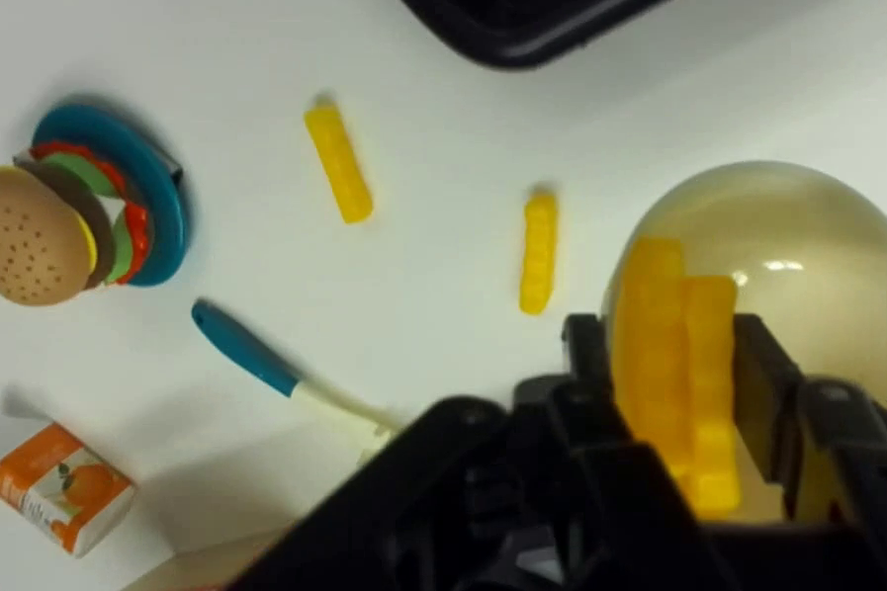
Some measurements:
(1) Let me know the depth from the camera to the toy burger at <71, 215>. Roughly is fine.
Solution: Maybe 33 cm.
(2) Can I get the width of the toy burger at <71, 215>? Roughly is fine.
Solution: roughly 10 cm
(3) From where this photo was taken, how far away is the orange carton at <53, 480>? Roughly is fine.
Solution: The camera is 48 cm from the orange carton at <53, 480>.
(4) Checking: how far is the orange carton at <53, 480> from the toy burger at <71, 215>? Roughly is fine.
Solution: Estimated: 24 cm.
